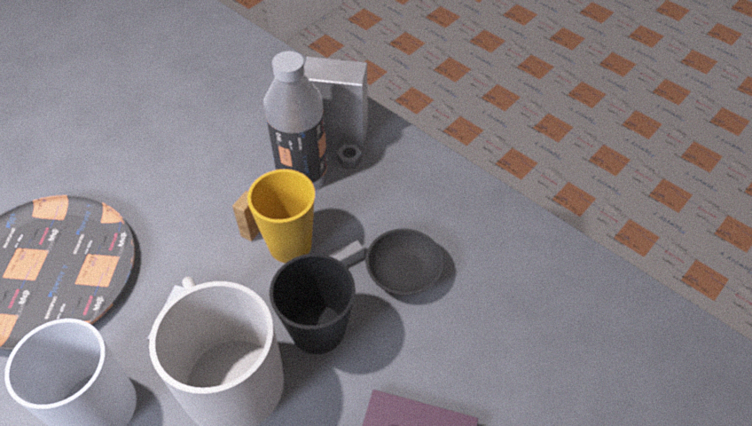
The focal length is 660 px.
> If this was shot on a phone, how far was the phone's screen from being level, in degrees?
36
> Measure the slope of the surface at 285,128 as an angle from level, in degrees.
90
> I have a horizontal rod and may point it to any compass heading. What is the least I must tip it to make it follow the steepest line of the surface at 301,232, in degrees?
83
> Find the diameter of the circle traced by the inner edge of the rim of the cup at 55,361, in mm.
70
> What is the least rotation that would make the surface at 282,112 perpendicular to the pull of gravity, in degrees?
63
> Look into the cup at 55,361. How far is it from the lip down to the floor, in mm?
97
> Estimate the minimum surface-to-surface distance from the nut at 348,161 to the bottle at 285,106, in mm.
15
